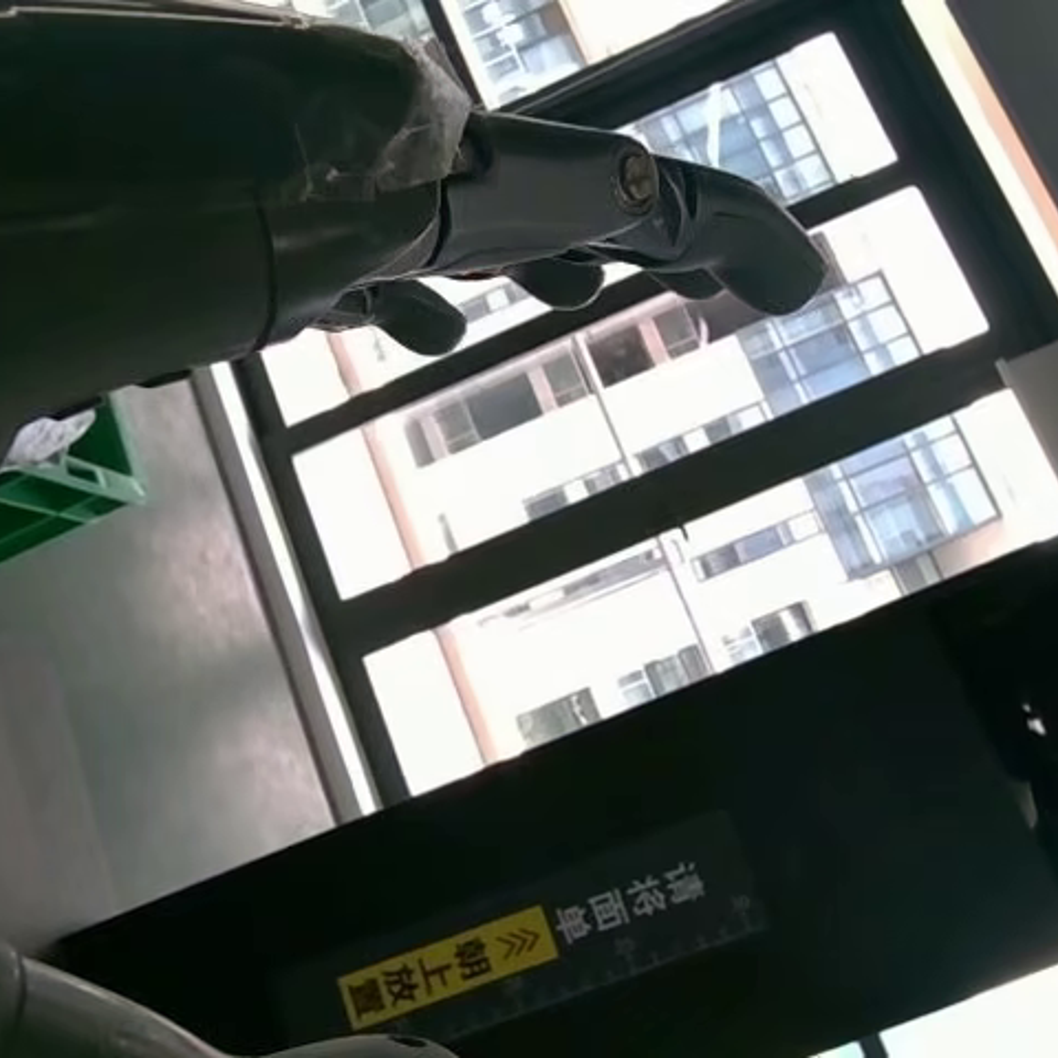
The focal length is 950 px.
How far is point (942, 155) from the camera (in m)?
1.835
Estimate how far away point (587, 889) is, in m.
0.344
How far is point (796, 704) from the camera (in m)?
0.340
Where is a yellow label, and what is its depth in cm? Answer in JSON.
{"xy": [497, 948], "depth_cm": 34.6}
